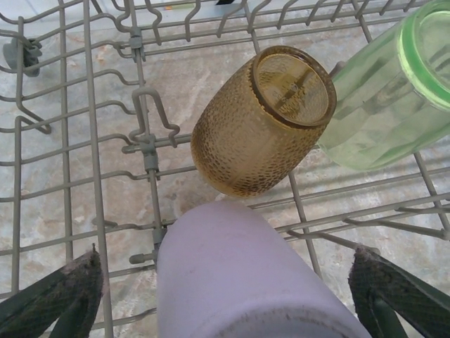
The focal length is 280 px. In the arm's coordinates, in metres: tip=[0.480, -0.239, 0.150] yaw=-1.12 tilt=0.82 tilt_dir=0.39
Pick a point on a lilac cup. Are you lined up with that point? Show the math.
Lilac cup: at (239, 274)
Where the gripper would land, going straight down: (227, 265)
Offset right in the picture ≈ 0.004 m
Offset up in the picture ≈ -0.003 m
Picture right, in the arm's axes = (cos(yaw), sin(yaw)) = (cos(-1.12), sin(-1.12)) = (0.436, -0.900)
Picture up, in the arm's axes = (-sin(yaw), cos(yaw)) = (0.900, 0.436)
Move = offset right × picture right + offset up × picture up = 0.004 × (0.436, -0.900) + (-0.003) × (0.900, 0.436) = (-0.001, -0.005) m
Target = tip + move = (0.480, -0.239) + (-0.001, -0.005) = (0.479, -0.244) m
Length of the move = √((-0.001)² + (-0.005)²) = 0.005 m
Lined up (within 0.02 m)? 0.005 < 0.02, so yes
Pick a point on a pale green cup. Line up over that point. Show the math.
Pale green cup: at (383, 105)
Where the gripper would land, going straight down: (227, 265)
Offset right in the picture ≈ 0.092 m
Offset up in the picture ≈ 0.084 m
Picture right, in the arm's axes = (cos(yaw), sin(yaw)) = (cos(-1.12), sin(-1.12)) = (0.436, -0.900)
Picture up, in the arm's axes = (-sin(yaw), cos(yaw)) = (0.900, 0.436)
Move = offset right × picture right + offset up × picture up = 0.092 × (0.436, -0.900) + 0.084 × (0.900, 0.436) = (0.116, -0.046) m
Target = tip + move = (0.480, -0.239) + (0.116, -0.046) = (0.596, -0.285) m
Length of the move = √(0.116² + (-0.046)²) = 0.125 m
Lined up before the move (within 0.02 m)? 0.125 ≥ 0.02, so no
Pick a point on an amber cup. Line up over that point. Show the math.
Amber cup: at (264, 120)
Where the gripper would land, going straight down: (227, 265)
Offset right in the picture ≈ 0.019 m
Offset up in the picture ≈ 0.065 m
Picture right, in the arm's axes = (cos(yaw), sin(yaw)) = (cos(-1.12), sin(-1.12)) = (0.436, -0.900)
Picture up, in the arm's axes = (-sin(yaw), cos(yaw)) = (0.900, 0.436)
Move = offset right × picture right + offset up × picture up = 0.019 × (0.436, -0.900) + 0.065 × (0.900, 0.436) = (0.067, 0.011) m
Target = tip + move = (0.480, -0.239) + (0.067, 0.011) = (0.547, -0.228) m
Length of the move = √(0.067² + 0.011²) = 0.068 m
Lined up before the move (within 0.02 m)? 0.068 ≥ 0.02, so no
